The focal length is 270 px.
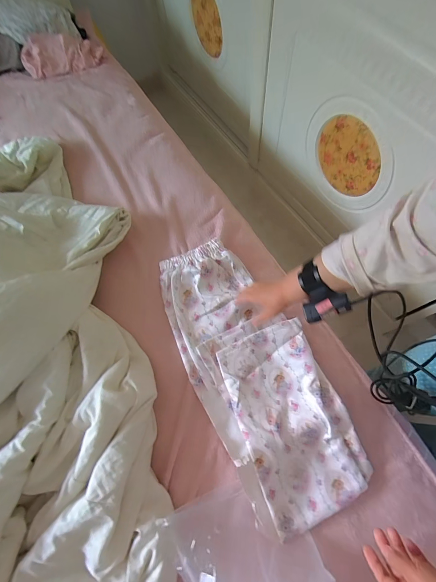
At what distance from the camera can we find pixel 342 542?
48.0cm

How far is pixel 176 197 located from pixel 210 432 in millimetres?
598

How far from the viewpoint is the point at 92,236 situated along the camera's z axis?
25.18 inches

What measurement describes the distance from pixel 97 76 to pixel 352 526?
1.452m

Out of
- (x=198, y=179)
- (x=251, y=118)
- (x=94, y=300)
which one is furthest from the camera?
(x=251, y=118)

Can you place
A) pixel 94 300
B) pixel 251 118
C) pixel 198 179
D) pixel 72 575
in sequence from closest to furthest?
pixel 72 575, pixel 94 300, pixel 198 179, pixel 251 118

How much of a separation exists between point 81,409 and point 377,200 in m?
0.894

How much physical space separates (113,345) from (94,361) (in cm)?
5.1

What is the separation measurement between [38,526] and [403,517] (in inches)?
25.52

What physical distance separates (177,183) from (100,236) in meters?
0.271

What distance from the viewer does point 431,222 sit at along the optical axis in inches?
10.79

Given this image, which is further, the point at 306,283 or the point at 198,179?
the point at 198,179

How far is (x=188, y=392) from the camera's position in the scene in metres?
0.596

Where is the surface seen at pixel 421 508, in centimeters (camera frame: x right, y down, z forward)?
(37.9, 40.6, 49.8)

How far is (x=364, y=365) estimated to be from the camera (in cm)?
105.9

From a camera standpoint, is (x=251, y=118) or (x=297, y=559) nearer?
(x=297, y=559)

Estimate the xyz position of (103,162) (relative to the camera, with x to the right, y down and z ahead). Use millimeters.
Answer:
(-338, -376, 802)

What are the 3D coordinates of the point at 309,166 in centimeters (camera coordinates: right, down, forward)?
(34.9, -47.2, 103.5)

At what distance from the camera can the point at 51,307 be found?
0.532 meters

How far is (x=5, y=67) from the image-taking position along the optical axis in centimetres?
95.5

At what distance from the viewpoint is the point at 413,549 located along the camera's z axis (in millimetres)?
375

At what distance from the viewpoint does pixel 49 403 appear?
0.490 meters

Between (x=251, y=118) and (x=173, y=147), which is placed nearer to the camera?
(x=173, y=147)
